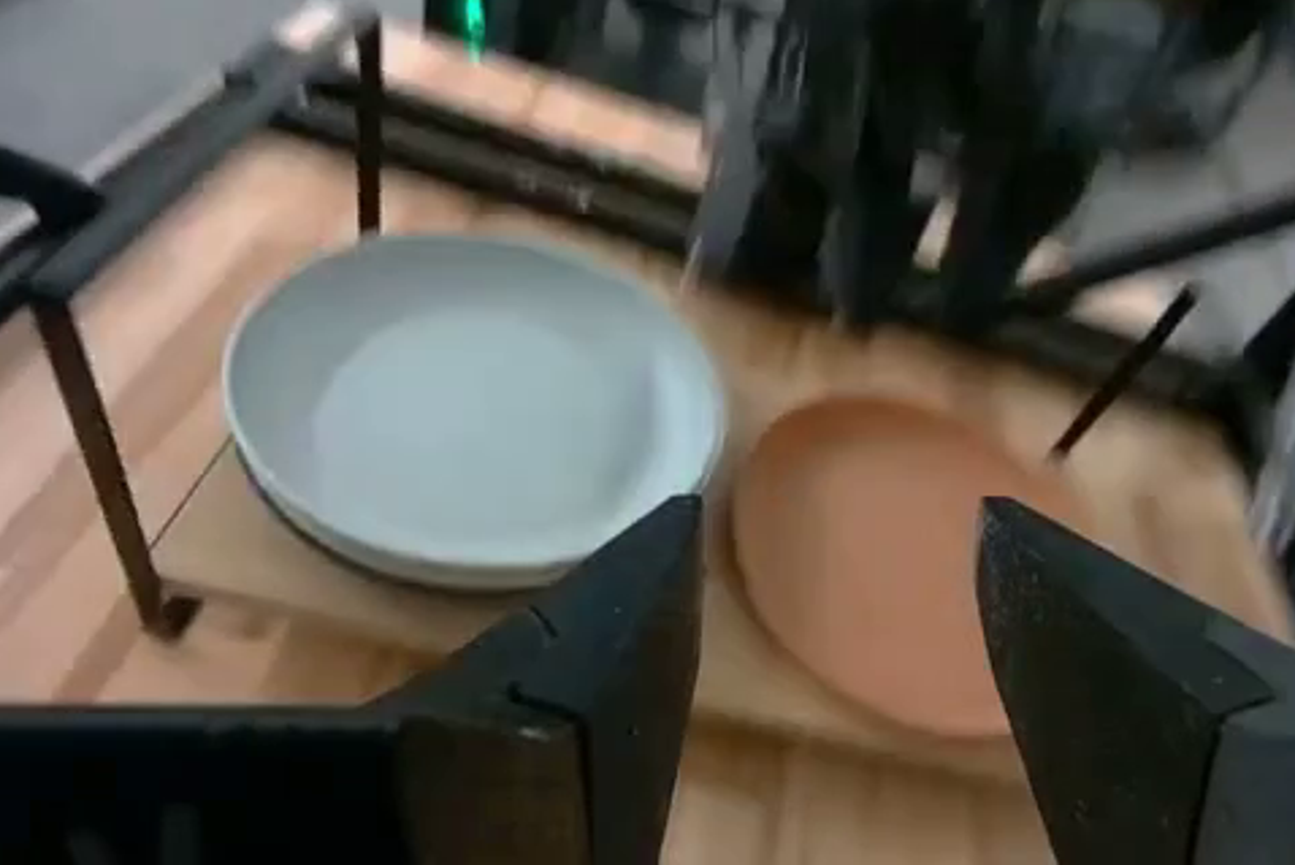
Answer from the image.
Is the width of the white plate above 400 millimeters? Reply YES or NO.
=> NO
